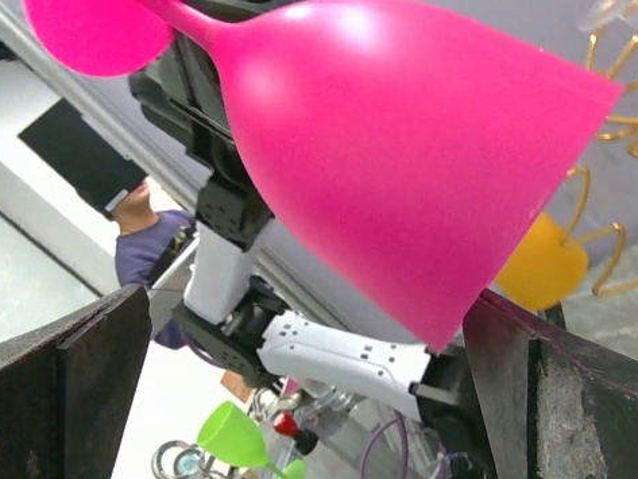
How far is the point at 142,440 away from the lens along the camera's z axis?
2554mm

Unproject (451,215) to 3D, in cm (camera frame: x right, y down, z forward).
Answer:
(2.7, -0.5, 10.7)

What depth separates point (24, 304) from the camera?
2675 millimetres

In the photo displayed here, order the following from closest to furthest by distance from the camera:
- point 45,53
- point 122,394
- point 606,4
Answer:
point 122,394
point 606,4
point 45,53

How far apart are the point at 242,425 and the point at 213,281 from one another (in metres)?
0.316

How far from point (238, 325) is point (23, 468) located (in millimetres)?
533

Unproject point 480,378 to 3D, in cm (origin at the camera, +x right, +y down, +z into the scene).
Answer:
(4.1, 3.5, 13.5)

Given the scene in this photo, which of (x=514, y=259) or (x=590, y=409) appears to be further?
(x=514, y=259)

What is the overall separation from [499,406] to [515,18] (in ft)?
1.939

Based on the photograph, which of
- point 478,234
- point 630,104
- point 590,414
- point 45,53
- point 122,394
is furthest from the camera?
point 45,53

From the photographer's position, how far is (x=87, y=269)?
2926mm

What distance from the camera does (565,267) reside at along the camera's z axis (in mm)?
460

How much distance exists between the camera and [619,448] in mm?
74

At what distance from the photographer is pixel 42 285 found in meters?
2.802

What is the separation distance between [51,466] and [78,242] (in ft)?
9.886

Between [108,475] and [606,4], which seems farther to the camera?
[606,4]

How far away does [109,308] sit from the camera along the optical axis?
0.393 ft

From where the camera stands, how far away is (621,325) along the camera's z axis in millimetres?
587

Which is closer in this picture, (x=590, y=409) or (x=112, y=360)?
(x=590, y=409)

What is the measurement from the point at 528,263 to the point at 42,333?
1.403 feet

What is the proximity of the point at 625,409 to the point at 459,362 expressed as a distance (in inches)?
18.48

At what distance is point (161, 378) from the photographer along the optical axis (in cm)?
279.2

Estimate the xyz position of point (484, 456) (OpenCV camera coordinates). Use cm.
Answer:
(14.9, 19.5, 47.4)
